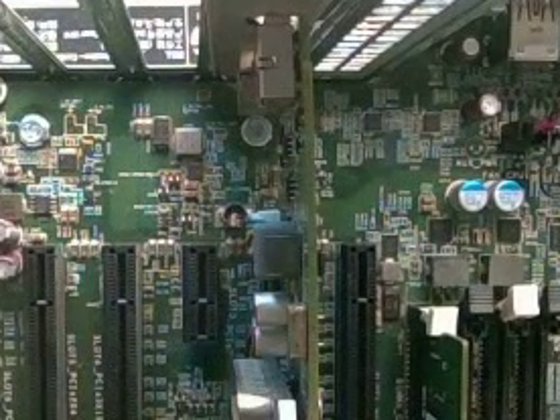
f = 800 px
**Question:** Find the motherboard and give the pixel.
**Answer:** (149, 149)

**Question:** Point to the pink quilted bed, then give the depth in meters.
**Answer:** I can't answer that: there isn't a pink quilted bed in the photo.

